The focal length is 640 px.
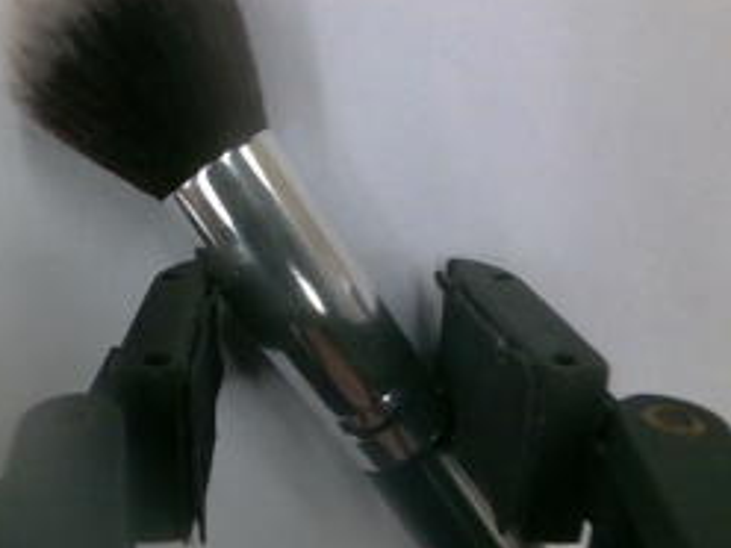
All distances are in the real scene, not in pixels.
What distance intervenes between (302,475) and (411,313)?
0.113ft

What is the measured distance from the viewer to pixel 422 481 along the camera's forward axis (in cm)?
8.4

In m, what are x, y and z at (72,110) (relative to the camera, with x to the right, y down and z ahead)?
(-0.037, -0.021, 0.077)

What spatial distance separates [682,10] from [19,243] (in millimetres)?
115

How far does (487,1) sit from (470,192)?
0.100 ft

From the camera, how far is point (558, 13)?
0.351 ft

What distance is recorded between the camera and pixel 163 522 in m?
0.067

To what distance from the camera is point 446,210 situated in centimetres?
10.9

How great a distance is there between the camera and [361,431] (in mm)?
83

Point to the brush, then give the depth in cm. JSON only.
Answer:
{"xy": [240, 195], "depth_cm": 7.9}

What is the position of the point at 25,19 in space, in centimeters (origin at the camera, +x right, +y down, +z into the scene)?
(-5.5, -4.1, 9.6)

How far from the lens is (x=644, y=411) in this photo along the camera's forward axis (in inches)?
2.73

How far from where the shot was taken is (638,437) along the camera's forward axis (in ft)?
0.214

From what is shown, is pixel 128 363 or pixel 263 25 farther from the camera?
pixel 263 25

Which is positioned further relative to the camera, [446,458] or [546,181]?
[546,181]

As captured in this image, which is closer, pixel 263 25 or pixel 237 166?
pixel 237 166

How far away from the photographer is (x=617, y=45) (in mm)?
109
